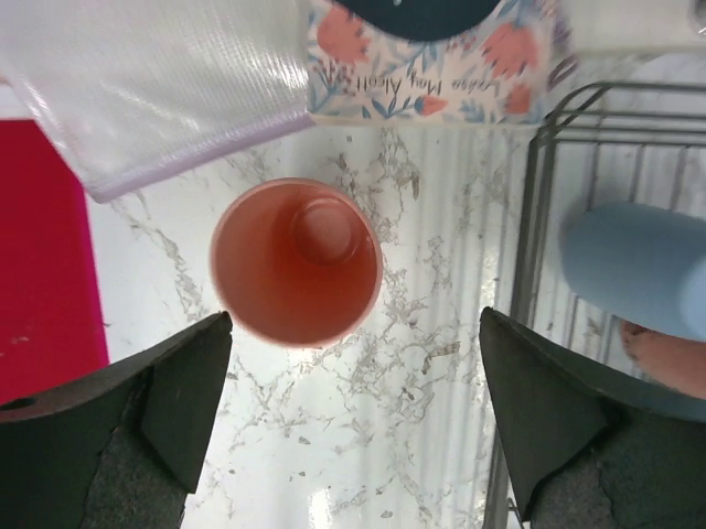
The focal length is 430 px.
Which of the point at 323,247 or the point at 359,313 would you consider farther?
the point at 323,247

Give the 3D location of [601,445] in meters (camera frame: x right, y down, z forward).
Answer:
(0.042, 0.031, 0.074)

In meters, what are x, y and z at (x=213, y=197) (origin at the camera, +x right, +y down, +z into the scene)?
(-0.114, -0.054, 0.338)

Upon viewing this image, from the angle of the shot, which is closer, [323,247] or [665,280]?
[665,280]

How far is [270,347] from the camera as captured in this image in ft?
1.187

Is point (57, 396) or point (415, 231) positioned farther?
point (415, 231)

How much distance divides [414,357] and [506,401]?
24.0 cm

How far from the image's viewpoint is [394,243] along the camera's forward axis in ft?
1.114

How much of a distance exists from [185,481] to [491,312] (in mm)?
101

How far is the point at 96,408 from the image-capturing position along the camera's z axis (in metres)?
0.073

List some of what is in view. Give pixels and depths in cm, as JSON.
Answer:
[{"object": "floral patterned book", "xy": [429, 55], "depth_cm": 22.7}, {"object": "red folder", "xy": [38, 265], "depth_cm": 35.3}, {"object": "pink cup", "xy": [296, 261], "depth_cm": 32.8}]

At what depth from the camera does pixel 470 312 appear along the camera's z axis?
1.143ft

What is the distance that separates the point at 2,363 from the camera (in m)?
0.372

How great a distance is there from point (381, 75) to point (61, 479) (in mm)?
218

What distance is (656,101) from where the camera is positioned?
1.019 feet

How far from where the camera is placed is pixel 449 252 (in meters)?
0.339

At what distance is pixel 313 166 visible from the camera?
330 mm

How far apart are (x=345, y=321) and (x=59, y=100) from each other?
0.742ft
